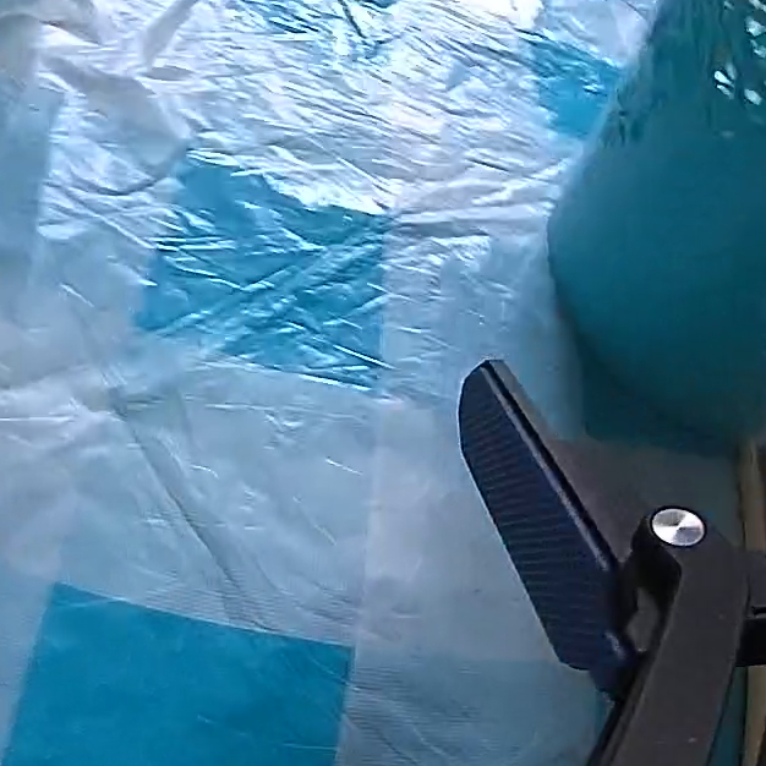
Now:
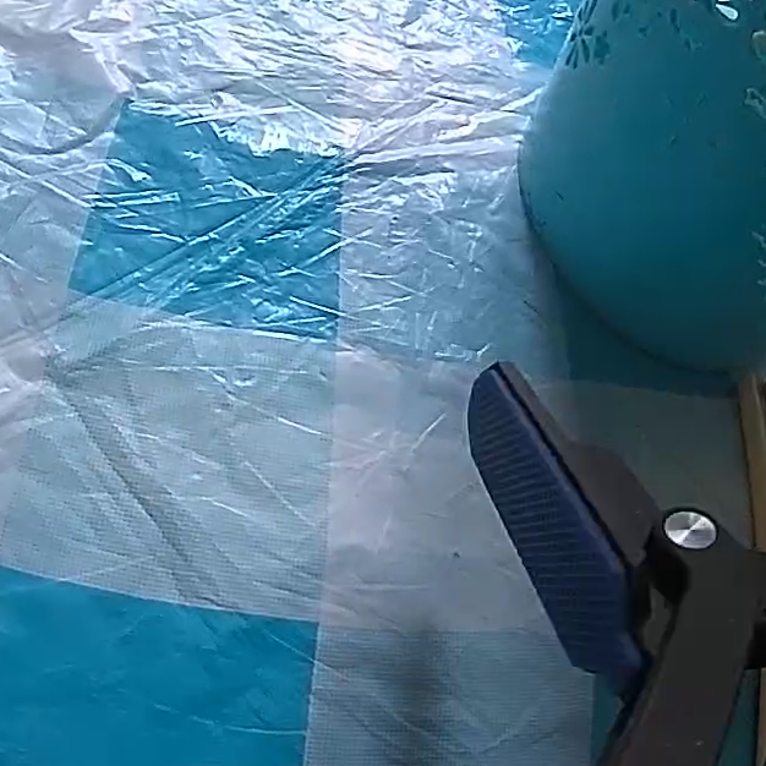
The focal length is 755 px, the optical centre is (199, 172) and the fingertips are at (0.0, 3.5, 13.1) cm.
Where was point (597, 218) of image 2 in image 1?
[619, 286]
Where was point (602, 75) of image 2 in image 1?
[635, 155]
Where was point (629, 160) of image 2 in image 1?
[655, 235]
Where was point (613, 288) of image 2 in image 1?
[630, 351]
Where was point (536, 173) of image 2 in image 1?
[564, 241]
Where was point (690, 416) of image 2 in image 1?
[692, 472]
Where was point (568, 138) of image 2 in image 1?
[597, 211]
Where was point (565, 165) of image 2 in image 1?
[593, 236]
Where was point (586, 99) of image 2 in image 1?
[617, 176]
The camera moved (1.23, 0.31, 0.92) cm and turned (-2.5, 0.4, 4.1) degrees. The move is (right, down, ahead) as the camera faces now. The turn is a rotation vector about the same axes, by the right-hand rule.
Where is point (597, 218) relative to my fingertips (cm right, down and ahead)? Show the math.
Same point in image 1: (619, 286)
Lens distortion: too large to triangulate
Depth by eye ≈ 14.9 cm
Right of the camera ≈ 8.7 cm
Down from the camera ≈ 1.0 cm
Offset = (right, down, depth) - fingertips = (8.7, 1.0, 14.9) - (0.0, 3.5, 13.1) = (8.7, -2.5, 1.8) cm
If I closed now, would that point be between the fingertips? no
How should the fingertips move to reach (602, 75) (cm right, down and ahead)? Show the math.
Same point in image 1: (635, 155)
Lens distortion: too large to triangulate
Depth by eye ≈ 14.2 cm
Right of the camera ≈ 8.5 cm
Down from the camera ≈ -2.0 cm
Offset = (right, down, depth) - fingertips = (8.5, -2.0, 14.2) - (0.0, 3.5, 13.1) = (8.5, -5.5, 1.1) cm
If I closed now, would that point be between the fingertips? no
